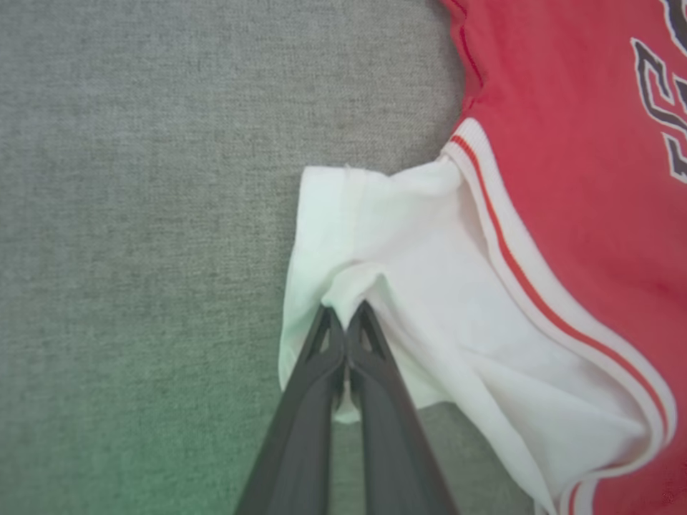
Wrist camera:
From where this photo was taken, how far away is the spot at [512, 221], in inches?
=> 4.3 inches
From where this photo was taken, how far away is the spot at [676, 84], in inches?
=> 5.7 inches
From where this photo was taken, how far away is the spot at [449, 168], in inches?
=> 4.3 inches
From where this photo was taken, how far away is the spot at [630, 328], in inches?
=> 4.6 inches
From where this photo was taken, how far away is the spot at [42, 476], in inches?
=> 3.7 inches
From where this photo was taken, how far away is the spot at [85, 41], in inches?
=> 4.3 inches
